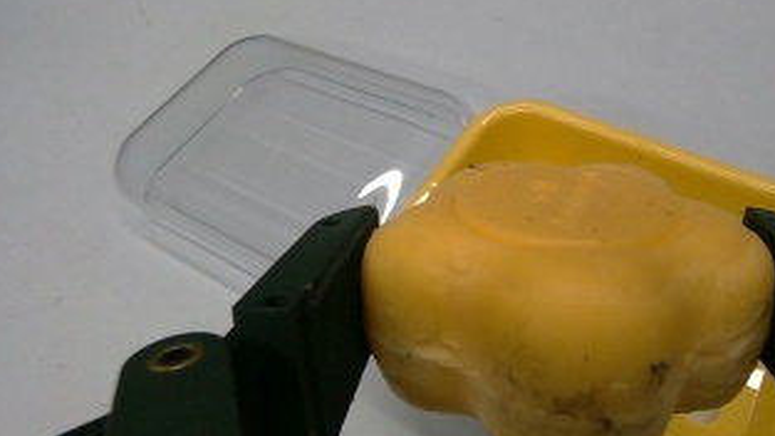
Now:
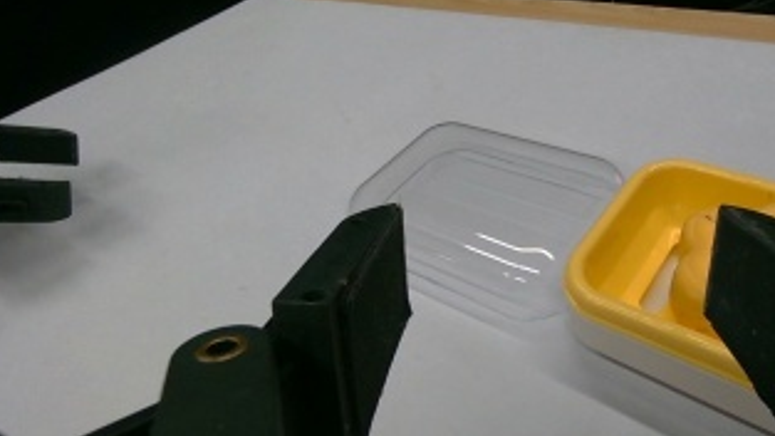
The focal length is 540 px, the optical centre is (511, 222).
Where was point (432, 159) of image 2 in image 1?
[249, 83]
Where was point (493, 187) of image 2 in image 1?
[321, 122]
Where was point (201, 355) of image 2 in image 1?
on the gripper
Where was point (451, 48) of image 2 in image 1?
out of view
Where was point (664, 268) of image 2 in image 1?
hidden
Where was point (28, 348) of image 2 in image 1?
out of view
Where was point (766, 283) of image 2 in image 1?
on the gripper
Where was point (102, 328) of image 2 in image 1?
out of view
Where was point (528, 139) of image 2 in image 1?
[371, 53]
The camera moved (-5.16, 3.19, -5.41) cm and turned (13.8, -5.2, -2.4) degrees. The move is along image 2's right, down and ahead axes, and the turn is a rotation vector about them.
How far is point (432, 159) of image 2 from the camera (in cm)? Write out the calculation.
Same point in image 1: (249, 83)
Lens distortion: small
Corrected for the turn = (249, 83) rotated by (-13.8, 5.2, 2.4) degrees = (318, 210)
Parallax in x = 318 - 432 = -114 px
Pixels from centre = 318 - 511 = -193 px
Depth = (focal length * move right - pixels from centre * move ahead) / parallax = (540 * (-5.16) - (-193) * (-5.41)) / (-114) = (-2786.4 - 1044.13) / (-114) = -3830.53 / (-114) = 33.6 cm
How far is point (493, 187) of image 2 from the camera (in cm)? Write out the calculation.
Same point in image 1: (321, 122)
Lens distortion: small
Corrected for the turn = (321, 122) rotated by (-13.8, 5.2, 2.4) degrees = (379, 248)
Parallax in x = 379 - 493 = -114 px
Pixels from centre = 379 - 511 = -132 px
Depth = (focal length * move right - pixels from centre * move ahead) / parallax = (540 * (-5.16) - (-132) * (-5.41)) / (-114) = (-2786.4 - 714.12) / (-114) = -3500.52 / (-114) = 30.7 cm
